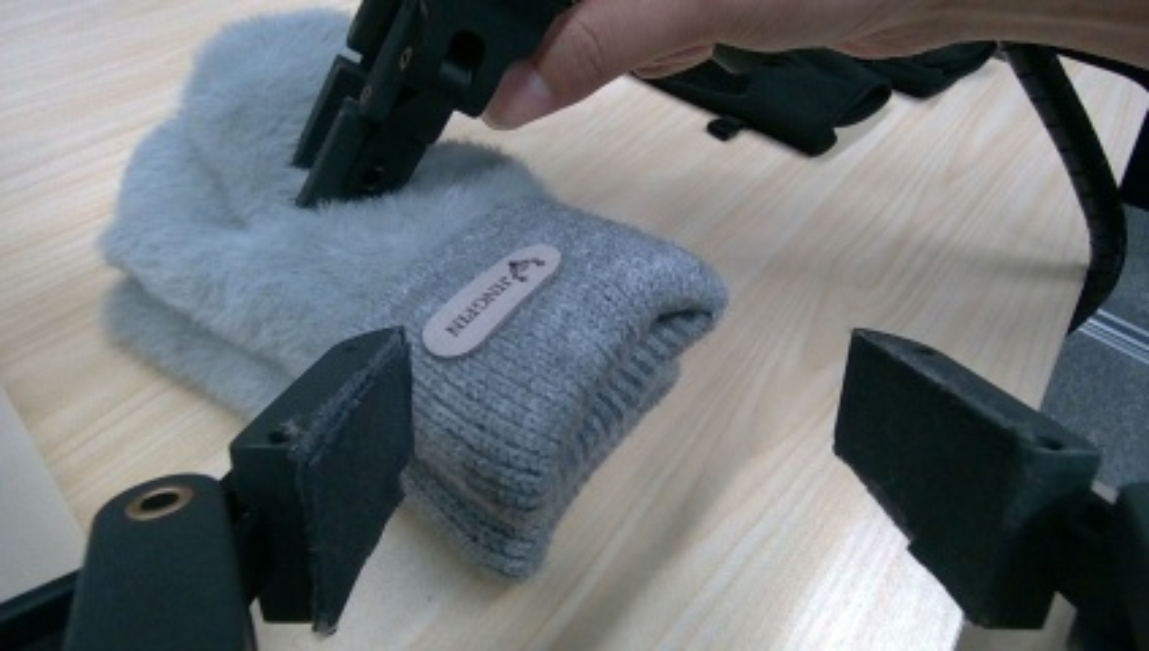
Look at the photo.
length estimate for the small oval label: 34 millimetres
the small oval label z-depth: 123 millimetres
